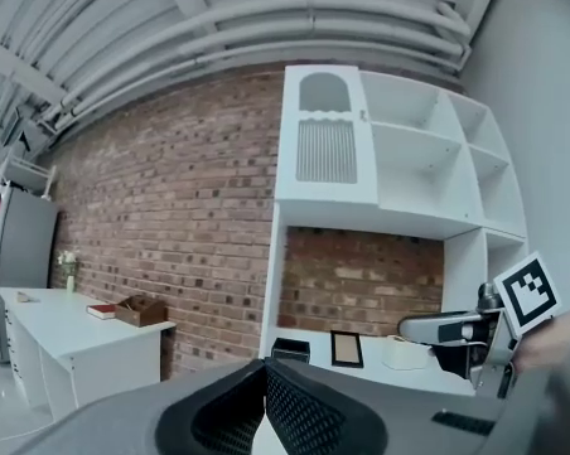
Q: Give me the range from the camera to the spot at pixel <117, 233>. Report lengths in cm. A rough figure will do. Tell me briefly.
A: Estimated at 96 centimeters.
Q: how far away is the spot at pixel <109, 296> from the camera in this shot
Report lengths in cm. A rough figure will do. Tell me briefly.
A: Roughly 84 centimeters from the viewpoint.
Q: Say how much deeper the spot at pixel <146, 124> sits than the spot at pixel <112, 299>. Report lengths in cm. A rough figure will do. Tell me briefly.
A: Roughly 35 centimeters.
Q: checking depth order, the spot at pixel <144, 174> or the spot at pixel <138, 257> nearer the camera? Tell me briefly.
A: The spot at pixel <138, 257> is the nearer one.
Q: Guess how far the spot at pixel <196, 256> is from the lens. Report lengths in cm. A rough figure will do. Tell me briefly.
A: It's 86 centimeters away.
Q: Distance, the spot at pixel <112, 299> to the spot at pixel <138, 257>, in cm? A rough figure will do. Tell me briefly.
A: Around 35 centimeters, point to point.
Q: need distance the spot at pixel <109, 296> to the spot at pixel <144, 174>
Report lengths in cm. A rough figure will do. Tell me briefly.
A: I'd say 83 centimeters.
